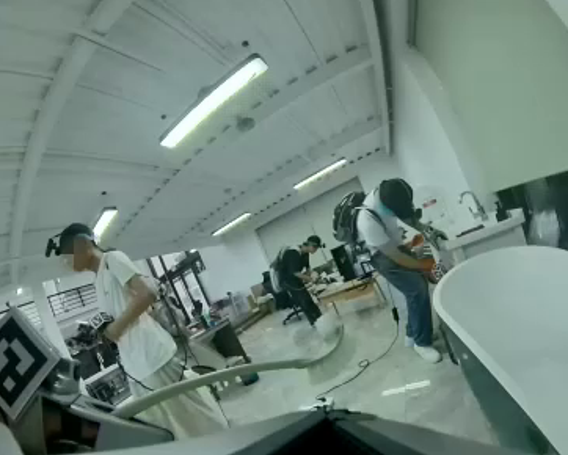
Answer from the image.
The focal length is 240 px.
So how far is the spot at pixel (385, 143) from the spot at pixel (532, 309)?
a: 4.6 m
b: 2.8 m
a: 4.6 m
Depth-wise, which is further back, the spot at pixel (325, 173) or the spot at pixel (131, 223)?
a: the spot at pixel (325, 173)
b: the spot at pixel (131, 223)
a: the spot at pixel (325, 173)
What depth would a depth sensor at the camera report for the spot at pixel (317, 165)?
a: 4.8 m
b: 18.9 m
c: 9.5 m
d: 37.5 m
a: 4.8 m
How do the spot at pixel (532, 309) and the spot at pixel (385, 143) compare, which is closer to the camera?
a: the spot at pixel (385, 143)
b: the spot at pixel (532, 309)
b: the spot at pixel (532, 309)
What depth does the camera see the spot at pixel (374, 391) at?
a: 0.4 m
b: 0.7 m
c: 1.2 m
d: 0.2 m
c: 1.2 m
